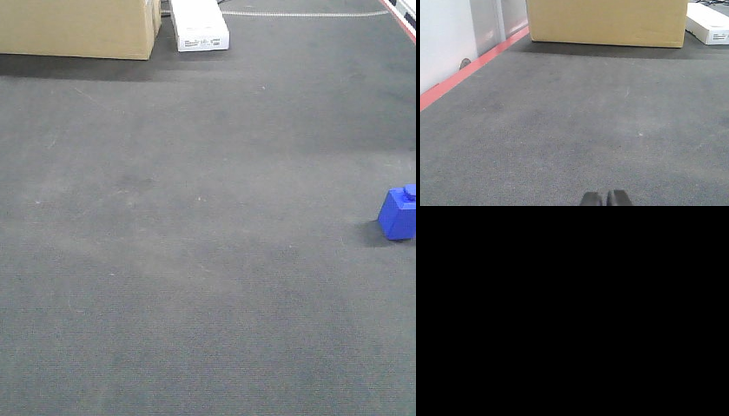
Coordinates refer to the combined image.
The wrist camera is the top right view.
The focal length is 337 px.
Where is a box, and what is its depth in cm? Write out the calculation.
Pixel: (607, 11)
Edges: (528, 14), (686, 14)
Apparent size = 686 - 528 = 158 px
Real size ≈ 45.0 cm
Distance = focal length * real size / apparent size = 337 * 45.0 / 158 = 96.0 cm
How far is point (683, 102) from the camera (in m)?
0.62
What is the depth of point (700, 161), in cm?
44.5
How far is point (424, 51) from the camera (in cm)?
71.3
